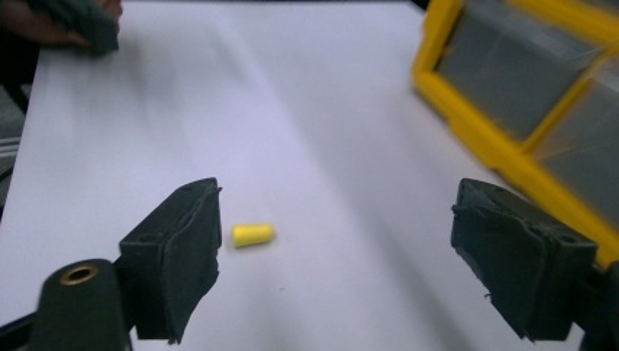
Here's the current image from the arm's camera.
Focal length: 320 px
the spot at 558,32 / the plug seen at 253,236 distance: 9.0 inches.
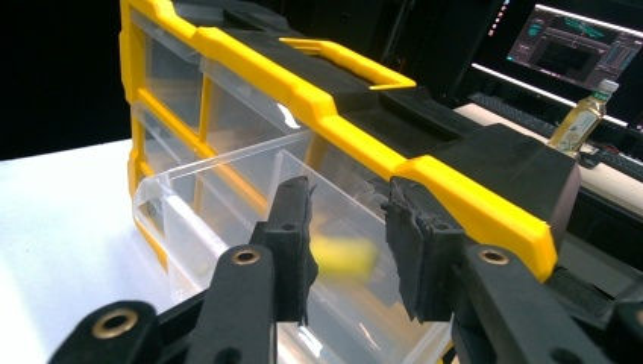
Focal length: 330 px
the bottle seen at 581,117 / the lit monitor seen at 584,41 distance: 18.3 inches.
